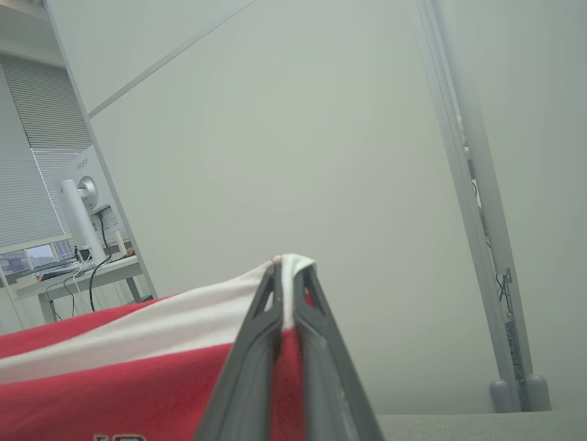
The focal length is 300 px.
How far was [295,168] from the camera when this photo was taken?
0.737 metres

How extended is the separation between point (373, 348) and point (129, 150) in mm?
886

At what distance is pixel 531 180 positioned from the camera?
22.60 inches

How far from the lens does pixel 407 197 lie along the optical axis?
0.657 meters

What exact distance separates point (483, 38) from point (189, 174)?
2.373 ft

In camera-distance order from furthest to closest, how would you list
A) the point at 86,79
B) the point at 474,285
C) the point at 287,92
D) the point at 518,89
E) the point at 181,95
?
the point at 86,79
the point at 181,95
the point at 287,92
the point at 474,285
the point at 518,89

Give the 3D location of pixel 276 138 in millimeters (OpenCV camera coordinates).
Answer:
(-42, -197, 746)

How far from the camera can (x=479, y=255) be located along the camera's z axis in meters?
0.622

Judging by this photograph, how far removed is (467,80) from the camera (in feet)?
1.960

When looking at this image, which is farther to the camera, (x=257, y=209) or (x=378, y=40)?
(x=257, y=209)

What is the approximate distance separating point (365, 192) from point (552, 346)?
0.494 meters

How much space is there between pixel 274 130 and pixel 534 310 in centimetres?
68.2

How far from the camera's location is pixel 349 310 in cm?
72.6

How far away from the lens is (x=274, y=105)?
73.8 centimetres

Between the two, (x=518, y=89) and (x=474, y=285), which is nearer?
(x=518, y=89)

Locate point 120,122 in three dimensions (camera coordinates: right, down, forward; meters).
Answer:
(-0.520, -0.291, 0.911)

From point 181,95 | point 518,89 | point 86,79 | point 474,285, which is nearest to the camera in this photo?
point 518,89

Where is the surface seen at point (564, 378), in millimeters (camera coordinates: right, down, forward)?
(559, 324, 585)

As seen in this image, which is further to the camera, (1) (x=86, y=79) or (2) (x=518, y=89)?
(1) (x=86, y=79)

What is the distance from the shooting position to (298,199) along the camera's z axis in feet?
2.438

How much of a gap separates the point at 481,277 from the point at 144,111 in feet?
3.131

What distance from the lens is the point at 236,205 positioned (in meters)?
0.804

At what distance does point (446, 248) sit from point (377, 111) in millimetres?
324
